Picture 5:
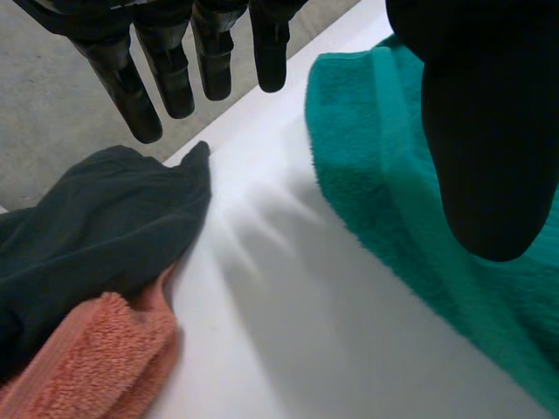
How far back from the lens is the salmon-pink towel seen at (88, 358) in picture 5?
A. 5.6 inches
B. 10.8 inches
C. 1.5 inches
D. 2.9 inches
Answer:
A. 5.6 inches
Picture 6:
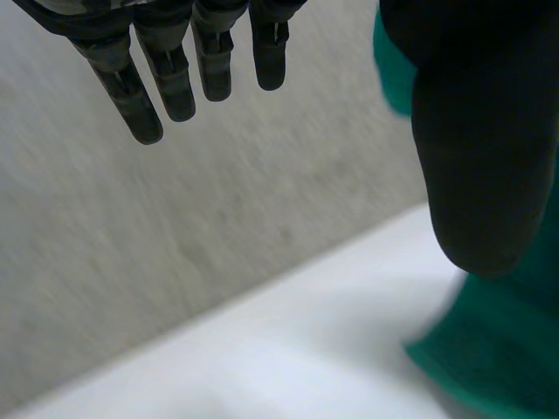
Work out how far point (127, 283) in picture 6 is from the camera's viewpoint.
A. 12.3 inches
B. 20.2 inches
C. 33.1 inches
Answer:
B. 20.2 inches
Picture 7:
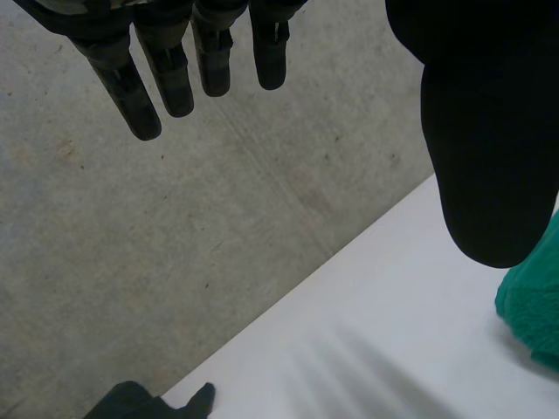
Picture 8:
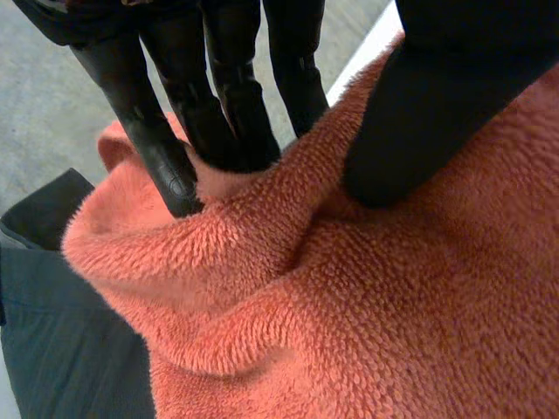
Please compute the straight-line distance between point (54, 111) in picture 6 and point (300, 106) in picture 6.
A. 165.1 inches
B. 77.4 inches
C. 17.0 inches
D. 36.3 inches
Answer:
C. 17.0 inches
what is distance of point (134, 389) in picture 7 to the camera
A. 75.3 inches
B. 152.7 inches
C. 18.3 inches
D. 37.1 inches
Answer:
C. 18.3 inches
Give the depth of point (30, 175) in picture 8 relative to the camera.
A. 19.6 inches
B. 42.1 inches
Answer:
A. 19.6 inches
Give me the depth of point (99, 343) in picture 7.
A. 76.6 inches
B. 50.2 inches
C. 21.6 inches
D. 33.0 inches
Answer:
C. 21.6 inches
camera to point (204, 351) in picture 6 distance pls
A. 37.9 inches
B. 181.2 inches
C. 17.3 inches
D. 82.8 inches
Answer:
C. 17.3 inches
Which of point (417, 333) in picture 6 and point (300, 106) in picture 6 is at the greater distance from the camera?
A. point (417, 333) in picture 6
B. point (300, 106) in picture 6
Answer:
B. point (300, 106) in picture 6
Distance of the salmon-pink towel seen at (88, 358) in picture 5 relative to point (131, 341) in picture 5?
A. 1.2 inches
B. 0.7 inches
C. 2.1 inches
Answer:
B. 0.7 inches
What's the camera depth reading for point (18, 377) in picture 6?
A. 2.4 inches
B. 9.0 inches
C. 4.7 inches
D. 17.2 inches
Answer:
D. 17.2 inches
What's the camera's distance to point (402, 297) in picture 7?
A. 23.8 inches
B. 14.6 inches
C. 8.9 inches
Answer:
B. 14.6 inches
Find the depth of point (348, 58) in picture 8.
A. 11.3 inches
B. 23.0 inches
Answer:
B. 23.0 inches
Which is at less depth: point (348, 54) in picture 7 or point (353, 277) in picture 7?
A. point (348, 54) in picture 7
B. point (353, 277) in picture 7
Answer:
B. point (353, 277) in picture 7
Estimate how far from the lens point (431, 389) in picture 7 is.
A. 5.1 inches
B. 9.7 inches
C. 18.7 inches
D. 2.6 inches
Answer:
B. 9.7 inches
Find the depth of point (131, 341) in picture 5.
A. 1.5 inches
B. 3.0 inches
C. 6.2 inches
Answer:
C. 6.2 inches
